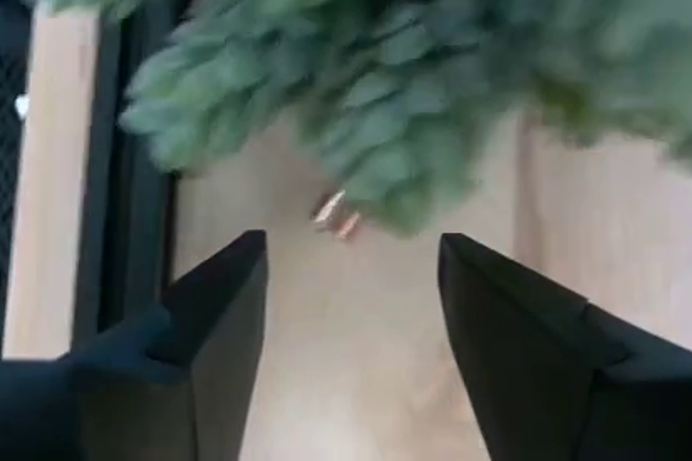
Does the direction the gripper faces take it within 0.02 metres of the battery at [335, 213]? yep
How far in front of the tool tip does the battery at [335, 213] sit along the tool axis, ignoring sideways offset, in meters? Around 0.040 metres forward.
